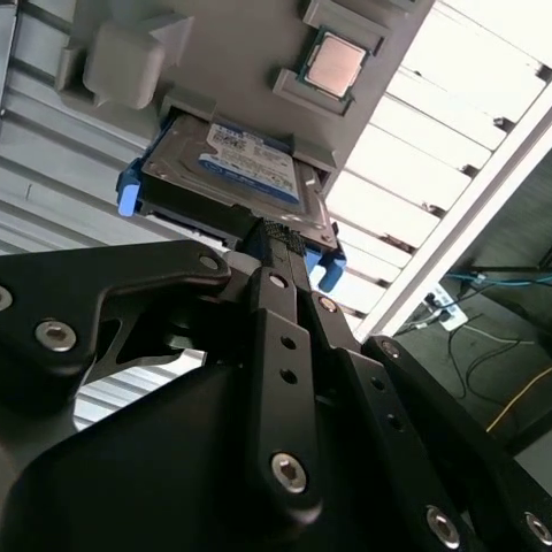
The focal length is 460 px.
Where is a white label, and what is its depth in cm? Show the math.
Location: (243, 155)
Endpoints: (207, 142), (296, 179)
Span in pixels = √((296 - 207)² + (179 - 142)²) = 96 px
Physical span ≈ 5.8 cm
Distance = focal length × physical span / span in pixels = 460 × 5.8 / 96 = 27.8 cm
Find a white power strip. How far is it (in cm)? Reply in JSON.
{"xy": [445, 301], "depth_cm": 139.0}
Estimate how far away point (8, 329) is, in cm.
6.8
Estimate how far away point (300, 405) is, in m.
0.078
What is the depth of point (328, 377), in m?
0.103
